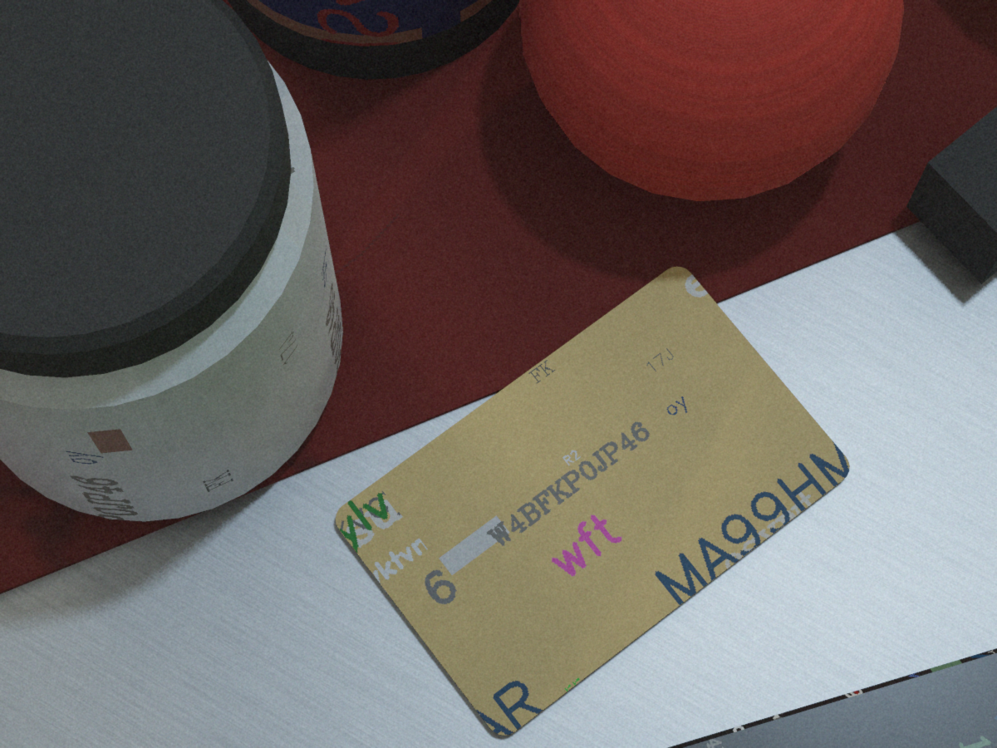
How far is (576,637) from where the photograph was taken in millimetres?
390

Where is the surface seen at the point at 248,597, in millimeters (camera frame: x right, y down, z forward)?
(-47, 42, 394)

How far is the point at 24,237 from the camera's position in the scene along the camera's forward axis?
311 mm

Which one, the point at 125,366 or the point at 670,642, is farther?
the point at 670,642

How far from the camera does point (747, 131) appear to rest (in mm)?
370

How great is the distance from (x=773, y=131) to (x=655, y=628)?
0.096 m

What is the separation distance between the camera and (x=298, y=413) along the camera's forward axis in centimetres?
38.1

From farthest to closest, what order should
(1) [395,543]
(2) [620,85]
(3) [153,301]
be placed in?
(1) [395,543], (2) [620,85], (3) [153,301]

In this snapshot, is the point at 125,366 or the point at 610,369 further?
the point at 610,369

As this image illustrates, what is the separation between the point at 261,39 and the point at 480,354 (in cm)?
8.2

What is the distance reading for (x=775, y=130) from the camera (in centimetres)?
37.1

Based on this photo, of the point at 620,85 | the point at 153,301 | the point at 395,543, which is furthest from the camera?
the point at 395,543

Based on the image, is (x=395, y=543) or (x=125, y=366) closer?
(x=125, y=366)

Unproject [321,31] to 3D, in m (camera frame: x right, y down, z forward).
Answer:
(-0.035, -0.067, 0.408)

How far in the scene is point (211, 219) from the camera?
312 mm

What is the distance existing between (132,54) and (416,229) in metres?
0.105

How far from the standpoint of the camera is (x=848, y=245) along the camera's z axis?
41.5 cm

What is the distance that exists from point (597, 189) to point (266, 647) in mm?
112

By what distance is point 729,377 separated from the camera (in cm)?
40.6

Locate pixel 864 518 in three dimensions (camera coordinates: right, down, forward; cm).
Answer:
(7.0, 2.8, 39.9)

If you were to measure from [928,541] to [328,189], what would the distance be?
13.7 cm

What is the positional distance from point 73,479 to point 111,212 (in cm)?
7.0

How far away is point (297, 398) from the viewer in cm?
37.4
